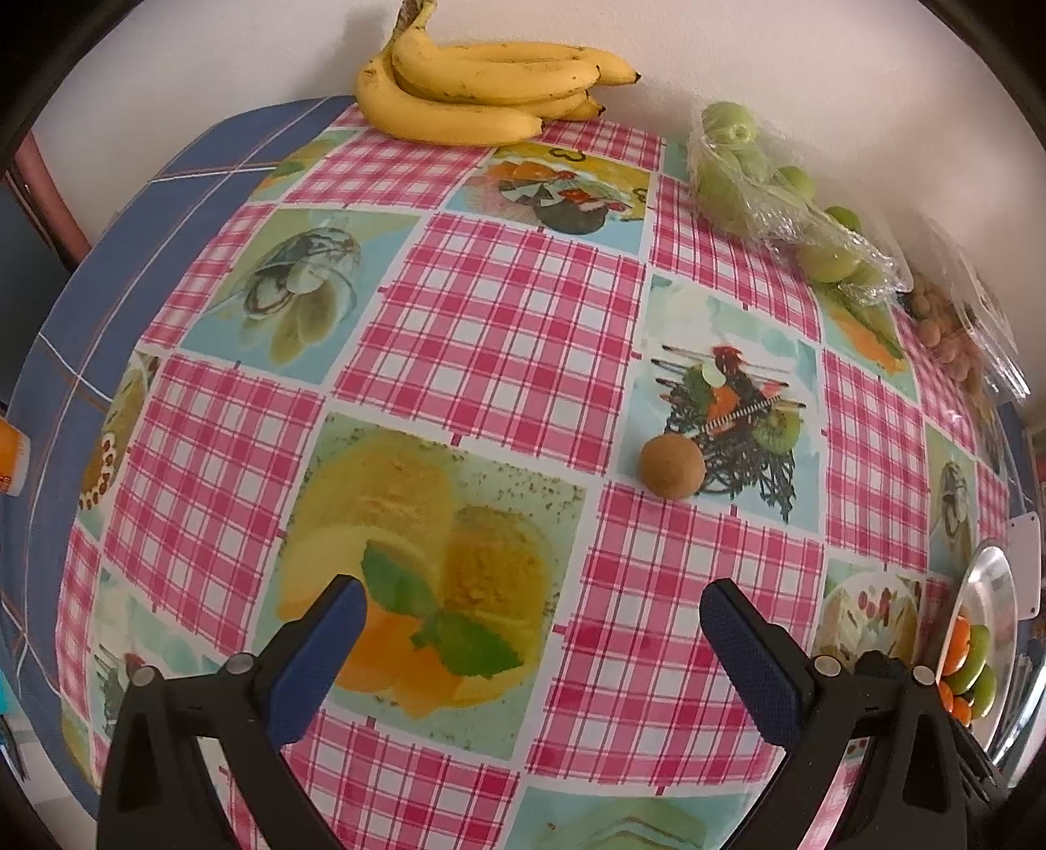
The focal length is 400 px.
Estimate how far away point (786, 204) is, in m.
0.161
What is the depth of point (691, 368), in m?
0.179
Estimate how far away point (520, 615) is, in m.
0.141
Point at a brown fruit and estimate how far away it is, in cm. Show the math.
Location: (670, 458)
Endpoints: (672, 433), (672, 499)
Apparent size = 499 - 433 = 66 px
Actual size ≈ 2.5 cm
Distance from the camera = focal length × actual size / apparent size = 400 × 2.5 / 66 = 15.2 cm
